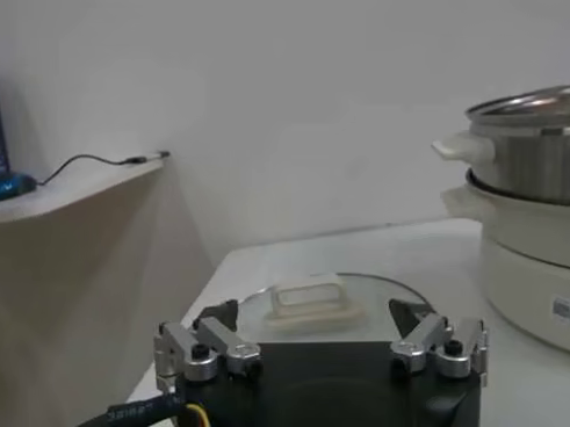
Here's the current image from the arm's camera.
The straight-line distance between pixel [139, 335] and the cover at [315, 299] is 60.9 centimetres.
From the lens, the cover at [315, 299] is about 44.1 centimetres away.
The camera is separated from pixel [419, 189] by 71.5 centimetres.
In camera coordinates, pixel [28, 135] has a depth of 79.6 centimetres.
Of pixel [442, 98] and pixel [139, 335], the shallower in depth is pixel [442, 98].
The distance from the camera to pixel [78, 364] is 93.6 centimetres.
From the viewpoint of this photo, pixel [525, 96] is 47.0 centimetres away.
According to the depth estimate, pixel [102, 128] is 76.9 centimetres from the camera.
